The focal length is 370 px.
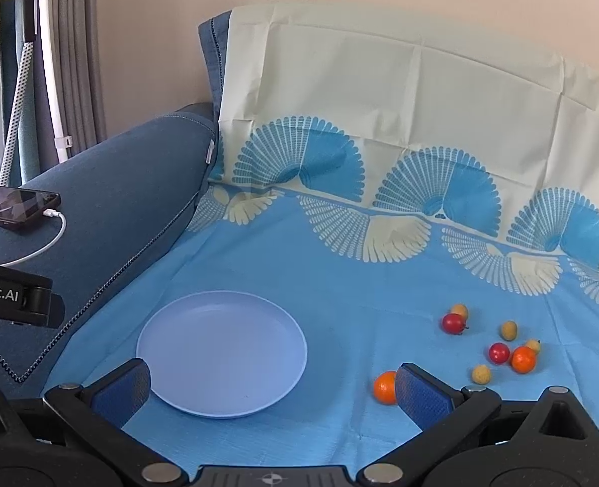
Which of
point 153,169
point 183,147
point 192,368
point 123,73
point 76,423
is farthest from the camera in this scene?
point 123,73

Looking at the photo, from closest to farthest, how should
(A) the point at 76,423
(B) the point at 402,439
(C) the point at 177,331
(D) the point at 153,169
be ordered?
(A) the point at 76,423
(B) the point at 402,439
(C) the point at 177,331
(D) the point at 153,169

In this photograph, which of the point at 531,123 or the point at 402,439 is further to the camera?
the point at 531,123

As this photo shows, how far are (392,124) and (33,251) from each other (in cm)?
63.5

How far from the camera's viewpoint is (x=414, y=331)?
0.492 metres

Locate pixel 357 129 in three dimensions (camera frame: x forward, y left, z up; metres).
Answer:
(0.705, -0.113, 0.222)

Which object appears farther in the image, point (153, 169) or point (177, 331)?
point (153, 169)

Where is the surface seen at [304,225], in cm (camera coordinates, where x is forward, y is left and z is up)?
(65.1, -0.8, 3.1)

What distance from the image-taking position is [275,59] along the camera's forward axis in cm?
69.1

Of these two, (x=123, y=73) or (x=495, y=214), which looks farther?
(x=123, y=73)

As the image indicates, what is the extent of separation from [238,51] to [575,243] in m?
0.825

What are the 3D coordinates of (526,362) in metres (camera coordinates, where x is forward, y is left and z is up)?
(0.422, -0.309, -0.152)

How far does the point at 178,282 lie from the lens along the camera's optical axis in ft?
1.727

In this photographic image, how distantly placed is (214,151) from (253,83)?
0.527 ft

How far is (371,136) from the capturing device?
70.4 centimetres

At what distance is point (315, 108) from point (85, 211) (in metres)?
0.469

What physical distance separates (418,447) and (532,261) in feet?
2.408

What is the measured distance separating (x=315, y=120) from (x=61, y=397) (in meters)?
0.702

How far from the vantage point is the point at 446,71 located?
64.4 centimetres

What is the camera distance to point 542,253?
0.672 m

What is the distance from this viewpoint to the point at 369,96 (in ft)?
2.255

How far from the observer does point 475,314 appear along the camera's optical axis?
0.529m

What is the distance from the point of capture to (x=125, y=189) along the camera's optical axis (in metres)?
0.507
